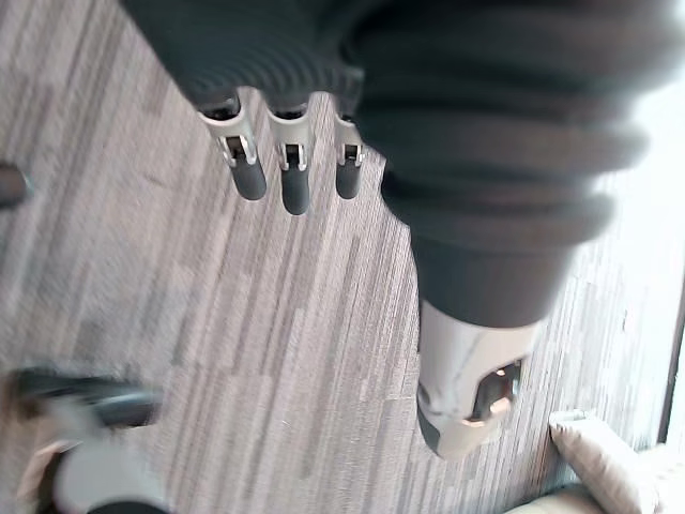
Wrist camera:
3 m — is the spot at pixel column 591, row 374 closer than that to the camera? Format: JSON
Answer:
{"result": true}
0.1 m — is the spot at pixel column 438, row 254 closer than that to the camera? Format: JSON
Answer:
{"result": true}
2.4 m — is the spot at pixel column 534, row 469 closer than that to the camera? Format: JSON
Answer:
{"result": true}
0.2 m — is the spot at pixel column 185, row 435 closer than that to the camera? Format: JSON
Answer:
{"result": false}
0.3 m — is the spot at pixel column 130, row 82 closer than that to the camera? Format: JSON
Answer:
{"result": false}
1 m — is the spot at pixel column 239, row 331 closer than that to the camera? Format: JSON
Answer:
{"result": true}
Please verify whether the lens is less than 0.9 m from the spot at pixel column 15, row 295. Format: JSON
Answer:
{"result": true}
